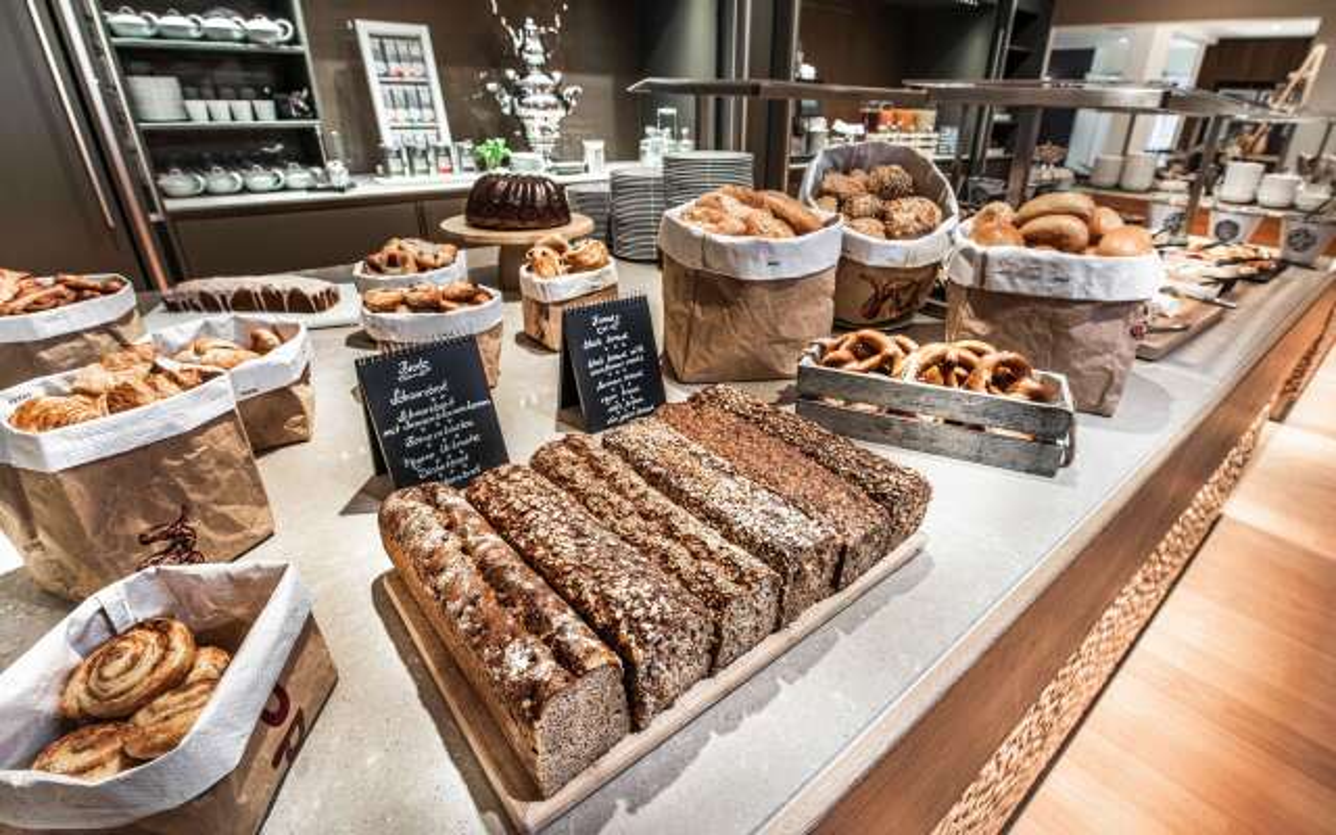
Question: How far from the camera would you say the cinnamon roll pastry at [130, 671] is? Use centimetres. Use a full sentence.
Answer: The depth of the cinnamon roll pastry at [130, 671] is 58.9 centimetres.

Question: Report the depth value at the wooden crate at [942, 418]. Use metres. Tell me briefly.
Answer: The wooden crate at [942, 418] sits 1.007 metres from the camera.

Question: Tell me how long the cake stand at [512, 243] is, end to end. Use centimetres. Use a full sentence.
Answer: Tip to tip, the cake stand at [512, 243] measures about 27.0 centimetres.

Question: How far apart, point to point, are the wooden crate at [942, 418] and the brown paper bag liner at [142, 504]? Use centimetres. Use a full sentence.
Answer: A straight line from the wooden crate at [942, 418] to the brown paper bag liner at [142, 504] would be 88.0 centimetres long.

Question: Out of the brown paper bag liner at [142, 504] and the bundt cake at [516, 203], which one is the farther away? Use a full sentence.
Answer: Comparing the bundt cake at [516, 203] and the brown paper bag liner at [142, 504], the more distant object is the bundt cake.

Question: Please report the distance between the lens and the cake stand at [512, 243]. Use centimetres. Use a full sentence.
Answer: In this image, the depth of the cake stand at [512, 243] is roughly 143.8 centimetres.

